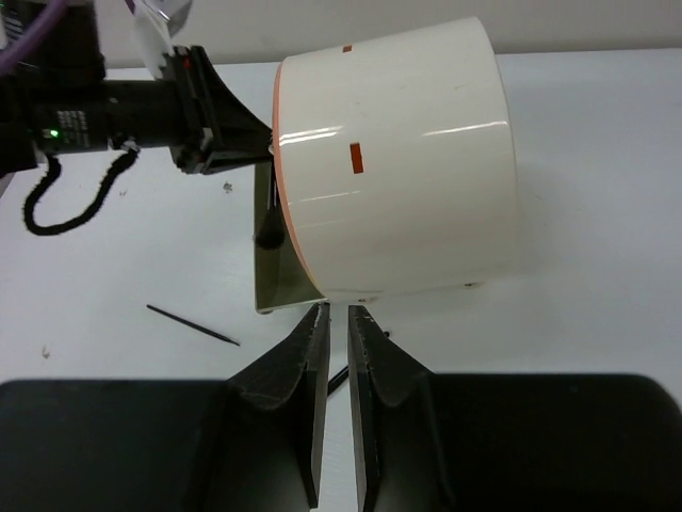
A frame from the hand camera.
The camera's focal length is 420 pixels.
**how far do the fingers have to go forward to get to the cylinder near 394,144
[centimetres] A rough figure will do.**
around 17 centimetres

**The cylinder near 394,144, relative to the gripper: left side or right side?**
right

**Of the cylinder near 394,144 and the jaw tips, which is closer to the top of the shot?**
the cylinder near 394,144

